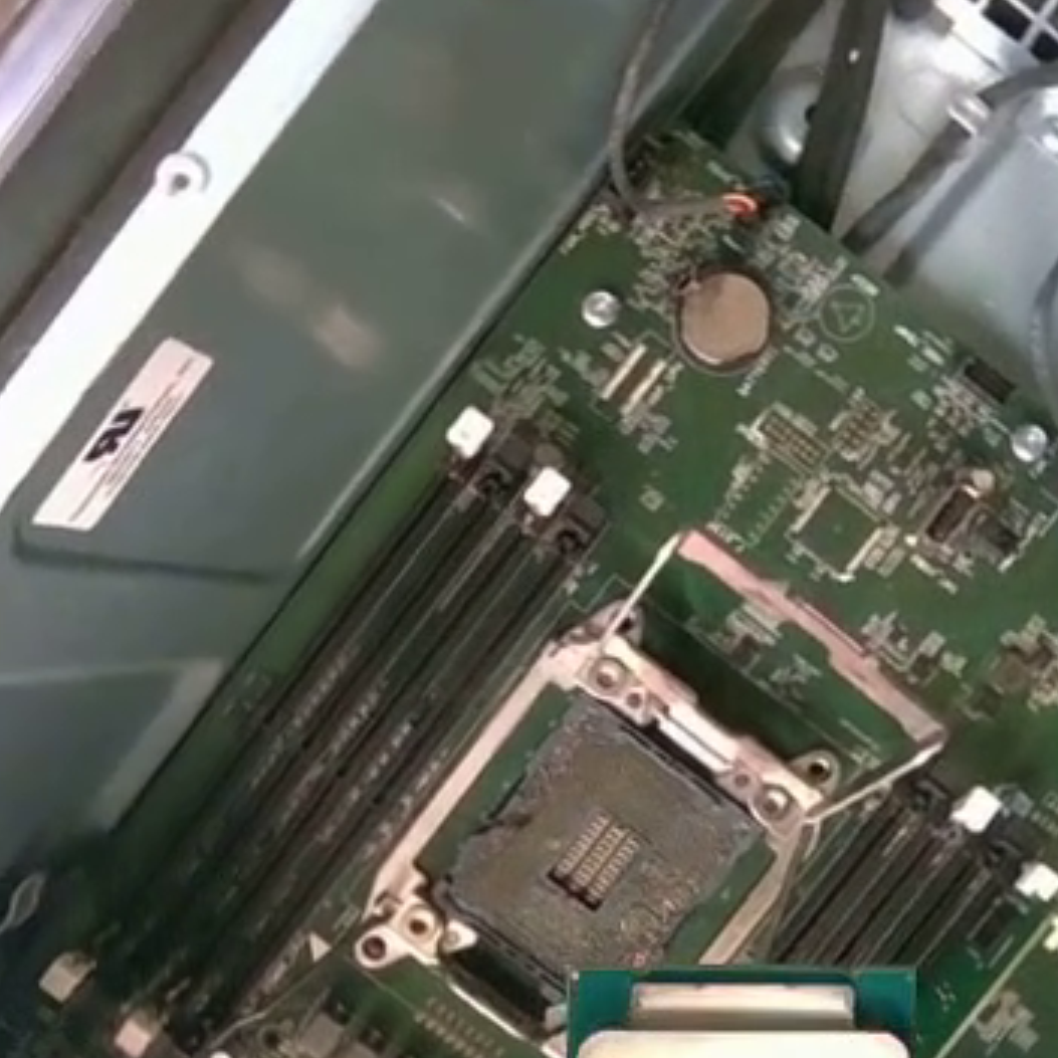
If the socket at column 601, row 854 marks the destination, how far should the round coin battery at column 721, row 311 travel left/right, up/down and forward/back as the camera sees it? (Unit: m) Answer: left: 0.027, down: 0.122 and forward: 0.009
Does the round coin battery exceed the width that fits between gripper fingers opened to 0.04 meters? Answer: Nope
